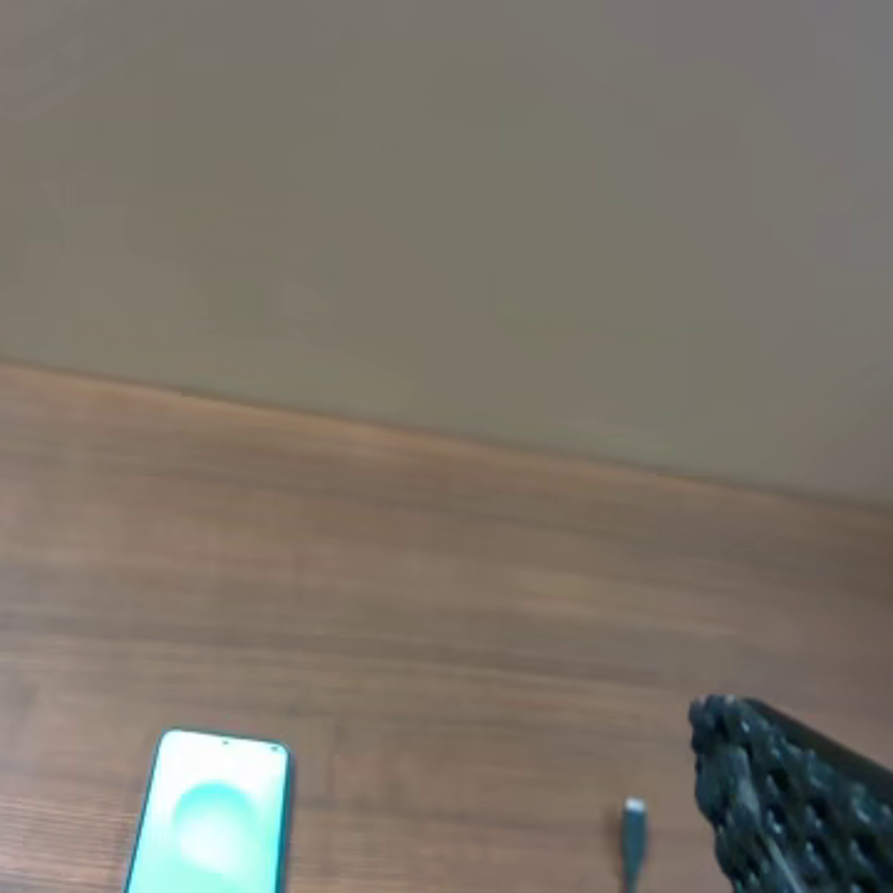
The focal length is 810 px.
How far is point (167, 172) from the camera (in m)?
0.545
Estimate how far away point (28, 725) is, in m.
0.415
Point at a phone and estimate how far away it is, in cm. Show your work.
Pixel: (209, 834)
Edge pixels: (142, 809), (285, 822)
Span in the image = √((285 - 142)² + (822 - 809)²) = 144 px
Real span ≈ 7.0 cm
Distance = focal length × real span / span in the image = 810 × 7.0 / 144 = 39.4 cm
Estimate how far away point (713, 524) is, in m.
0.667
